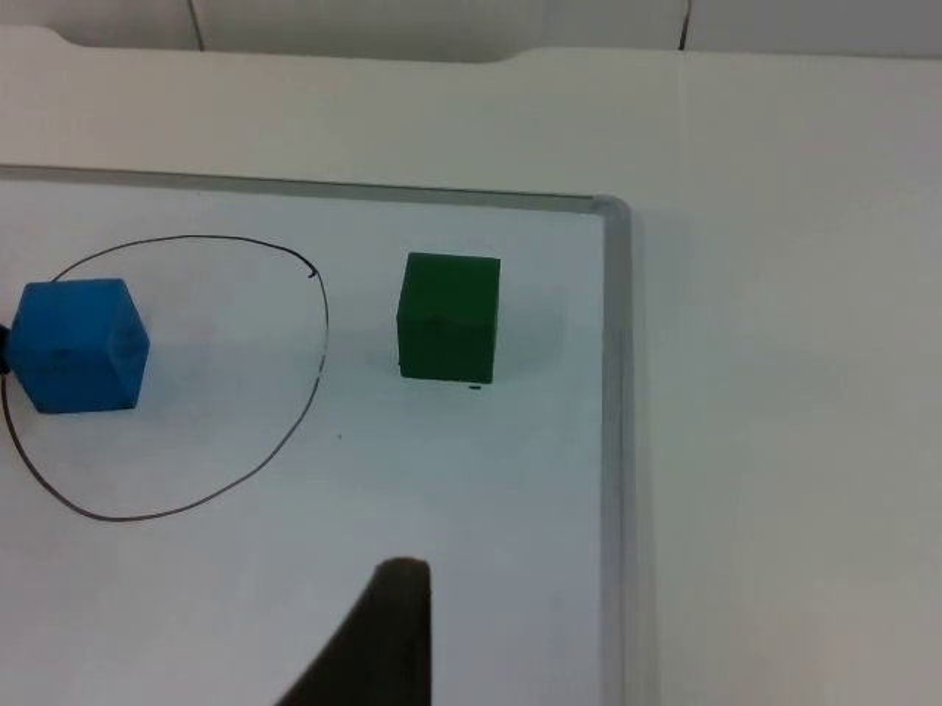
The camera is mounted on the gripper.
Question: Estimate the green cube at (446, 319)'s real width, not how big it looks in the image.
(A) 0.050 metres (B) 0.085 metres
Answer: A

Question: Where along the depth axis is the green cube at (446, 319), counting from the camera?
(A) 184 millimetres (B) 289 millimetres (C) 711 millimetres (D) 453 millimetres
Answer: D

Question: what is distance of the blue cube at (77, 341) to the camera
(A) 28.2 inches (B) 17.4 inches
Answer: B

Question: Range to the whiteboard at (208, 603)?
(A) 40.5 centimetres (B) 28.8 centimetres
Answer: A

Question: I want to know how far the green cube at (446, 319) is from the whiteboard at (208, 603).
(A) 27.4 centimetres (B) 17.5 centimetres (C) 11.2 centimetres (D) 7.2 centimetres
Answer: B

